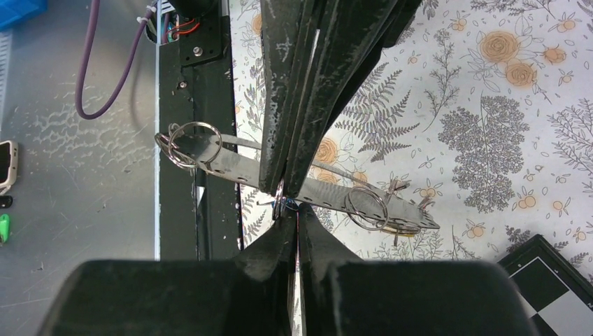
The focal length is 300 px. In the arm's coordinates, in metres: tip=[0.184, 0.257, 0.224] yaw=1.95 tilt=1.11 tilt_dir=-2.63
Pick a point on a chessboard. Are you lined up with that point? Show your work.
Chessboard: at (554, 290)
Spot straight below the gripper: (348, 225)
Offset right in the picture ~ 0.189 m
Offset up in the picture ~ -0.061 m
Picture right, in the arm's axes = (cos(yaw), sin(yaw)) = (cos(1.95), sin(1.95)) = (-0.370, 0.929)
Picture up, in the arm's axes = (-sin(yaw), cos(yaw)) = (-0.929, -0.370)
Move = offset right * picture right + offset up * picture up = 0.189 * (-0.370, 0.929) + (-0.061) * (-0.929, -0.370) = (-0.013, 0.198) m
Target = tip + move = (0.184, 0.257) + (-0.013, 0.198) = (0.171, 0.455) m
Length of the move = sqrt((-0.013)**2 + 0.198**2) = 0.198 m
Lined up (within 0.02 m)? 0.198 >= 0.02, so no
